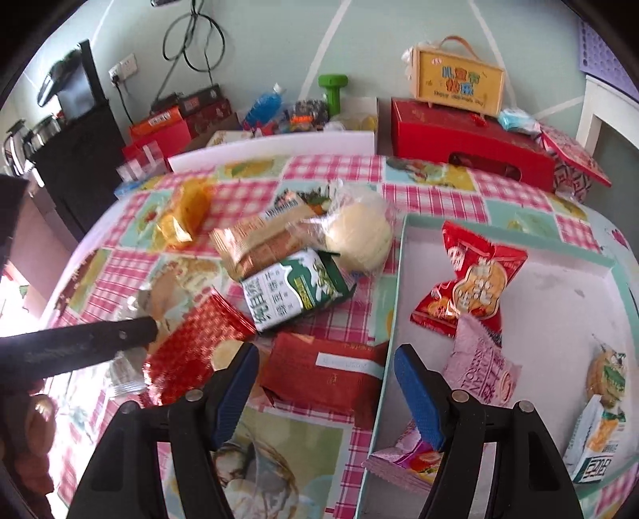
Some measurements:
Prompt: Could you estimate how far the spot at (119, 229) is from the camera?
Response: The depth is 29.5 cm.

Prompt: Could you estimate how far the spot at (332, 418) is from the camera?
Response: The depth is 13.8 cm.

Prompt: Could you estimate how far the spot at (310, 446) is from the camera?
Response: The depth is 12.7 cm.

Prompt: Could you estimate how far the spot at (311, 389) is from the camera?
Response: The depth is 12.8 cm.

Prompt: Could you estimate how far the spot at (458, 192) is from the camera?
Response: The depth is 24.3 cm.

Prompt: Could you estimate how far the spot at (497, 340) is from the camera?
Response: The depth is 12.2 cm.

